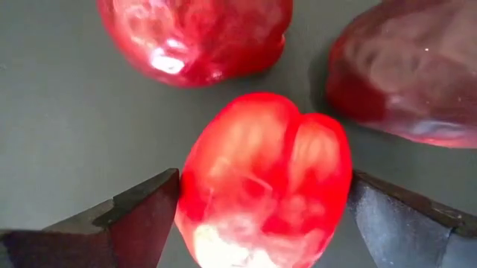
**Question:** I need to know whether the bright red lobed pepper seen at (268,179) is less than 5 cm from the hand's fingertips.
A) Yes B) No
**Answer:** A

